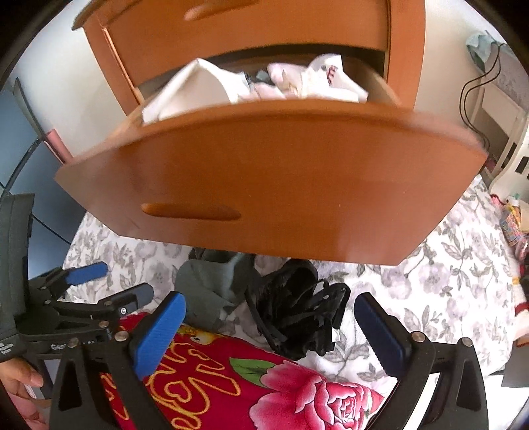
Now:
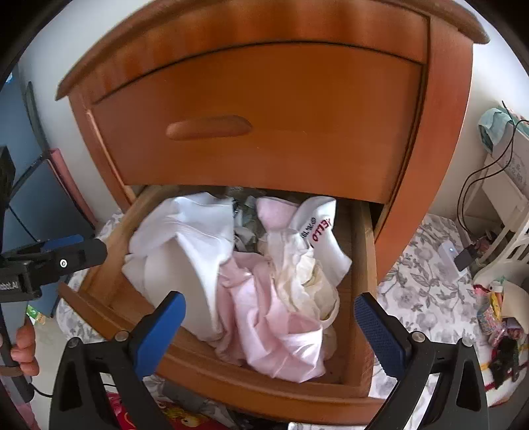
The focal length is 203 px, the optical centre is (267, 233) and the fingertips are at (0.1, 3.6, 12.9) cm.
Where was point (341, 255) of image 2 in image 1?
[357, 88]
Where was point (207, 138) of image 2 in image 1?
[221, 12]
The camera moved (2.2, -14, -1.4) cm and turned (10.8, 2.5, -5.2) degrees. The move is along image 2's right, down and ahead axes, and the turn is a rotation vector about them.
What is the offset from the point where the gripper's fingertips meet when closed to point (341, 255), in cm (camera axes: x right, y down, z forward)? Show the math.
Same point in image 1: (357, 88)
Lens distortion: too large to triangulate
Estimated depth ~ 21.2 cm
Right of the camera ~ 8.2 cm
Down from the camera ~ 2.5 cm
Offset = (right, down, depth) - fingertips = (8.2, 2.5, 21.2) - (0.1, 3.6, 12.9) = (8.1, -1.1, 8.3) cm
If I closed now, would that point be between the fingertips? no
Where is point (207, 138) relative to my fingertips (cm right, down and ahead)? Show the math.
Same point in image 1: (221, 12)
Lens distortion: too large to triangulate
Estimated depth ~ 18.1 cm
Right of the camera ~ -6.0 cm
Down from the camera ~ -9.4 cm
Offset = (right, down, depth) - fingertips = (-6.0, -9.4, 18.1) - (0.1, 3.6, 12.9) = (-6.1, -13.0, 5.2) cm
If I closed now, would that point be between the fingertips? no
